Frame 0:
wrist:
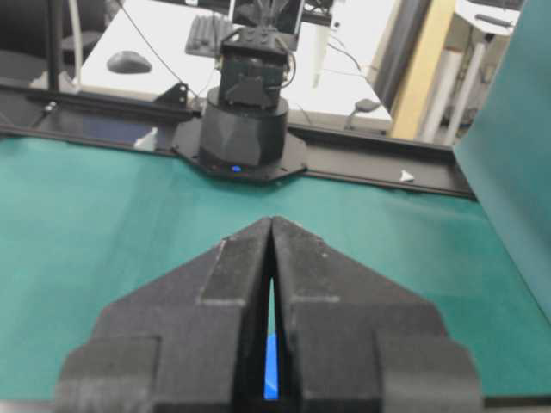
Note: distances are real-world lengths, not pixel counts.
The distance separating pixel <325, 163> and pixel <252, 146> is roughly 183 mm.
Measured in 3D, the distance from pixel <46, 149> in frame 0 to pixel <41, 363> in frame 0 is 419 mm.
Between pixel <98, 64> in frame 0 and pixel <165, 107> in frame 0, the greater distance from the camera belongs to pixel <98, 64> in frame 0.
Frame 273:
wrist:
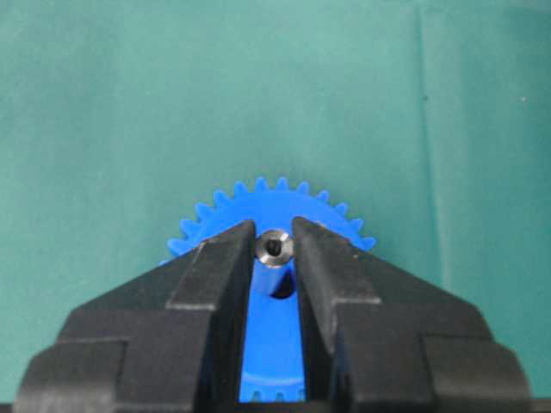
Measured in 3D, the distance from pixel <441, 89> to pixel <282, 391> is 163 mm.
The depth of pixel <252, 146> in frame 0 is 761 mm.
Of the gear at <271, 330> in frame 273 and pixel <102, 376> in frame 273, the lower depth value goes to pixel <102, 376> in frame 273.
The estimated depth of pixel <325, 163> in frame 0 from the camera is 904 mm.
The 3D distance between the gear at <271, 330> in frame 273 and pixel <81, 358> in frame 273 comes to 133 mm.
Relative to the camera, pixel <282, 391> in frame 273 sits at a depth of 203 mm.
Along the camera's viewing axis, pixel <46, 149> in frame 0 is 800 mm out.
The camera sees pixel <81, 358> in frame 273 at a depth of 76 mm.
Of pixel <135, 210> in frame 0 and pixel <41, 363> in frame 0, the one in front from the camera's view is pixel <41, 363> in frame 0.
